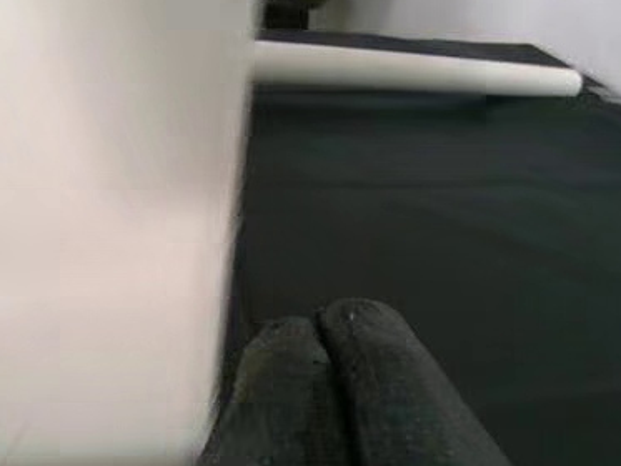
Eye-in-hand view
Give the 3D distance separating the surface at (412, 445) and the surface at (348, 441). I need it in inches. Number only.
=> 0.3
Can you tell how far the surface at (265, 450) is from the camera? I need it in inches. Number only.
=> 2.4
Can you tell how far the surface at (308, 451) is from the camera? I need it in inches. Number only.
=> 2.4
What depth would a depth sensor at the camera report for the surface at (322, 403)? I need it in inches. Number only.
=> 2.7
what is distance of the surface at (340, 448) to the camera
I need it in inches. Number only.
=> 2.5
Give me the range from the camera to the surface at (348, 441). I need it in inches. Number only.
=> 2.6
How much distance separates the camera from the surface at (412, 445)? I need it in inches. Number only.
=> 2.5
